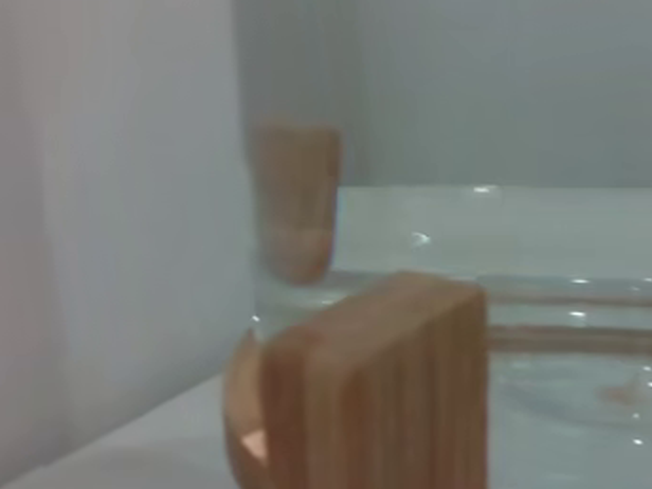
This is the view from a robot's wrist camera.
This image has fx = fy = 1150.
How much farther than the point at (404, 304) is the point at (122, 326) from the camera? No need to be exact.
around 12 inches
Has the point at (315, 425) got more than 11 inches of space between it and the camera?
no
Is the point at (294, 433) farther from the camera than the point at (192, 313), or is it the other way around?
the point at (192, 313)
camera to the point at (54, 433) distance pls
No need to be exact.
around 17 inches
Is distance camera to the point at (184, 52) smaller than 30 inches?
yes
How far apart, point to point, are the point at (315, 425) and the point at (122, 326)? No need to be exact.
around 13 inches
